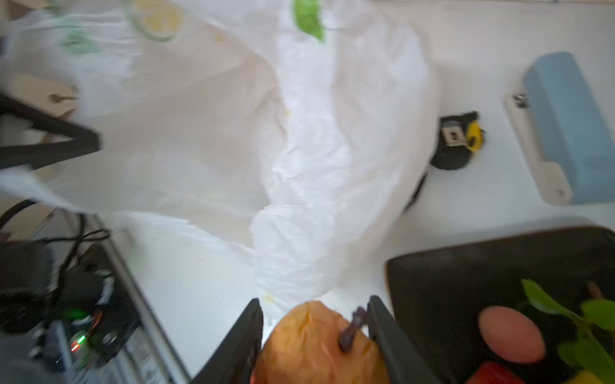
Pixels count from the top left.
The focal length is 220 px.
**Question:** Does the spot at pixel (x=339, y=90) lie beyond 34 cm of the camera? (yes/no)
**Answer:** No.

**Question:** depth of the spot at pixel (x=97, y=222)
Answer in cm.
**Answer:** The spot at pixel (x=97, y=222) sits about 42.8 cm away.

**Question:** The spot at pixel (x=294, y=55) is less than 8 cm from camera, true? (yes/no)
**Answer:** No.

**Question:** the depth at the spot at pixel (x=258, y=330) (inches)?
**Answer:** Looks like 2.9 in.

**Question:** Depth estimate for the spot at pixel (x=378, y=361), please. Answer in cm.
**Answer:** I'd say 6.2 cm.

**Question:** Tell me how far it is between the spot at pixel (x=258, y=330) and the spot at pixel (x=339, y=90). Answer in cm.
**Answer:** Around 14.1 cm, point to point.

